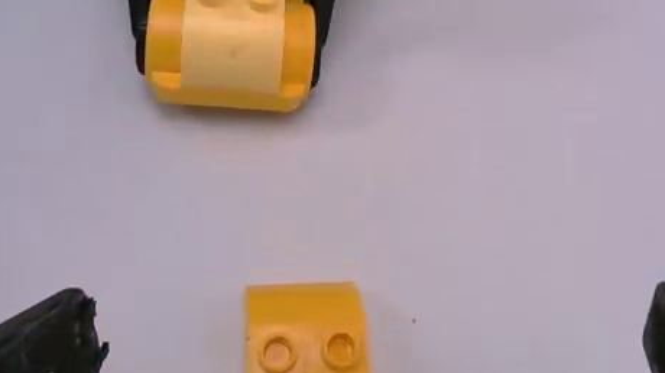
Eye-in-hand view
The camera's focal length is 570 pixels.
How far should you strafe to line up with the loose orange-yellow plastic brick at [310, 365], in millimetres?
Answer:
Left by 15 mm
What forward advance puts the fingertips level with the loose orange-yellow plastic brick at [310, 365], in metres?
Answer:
0.030 m
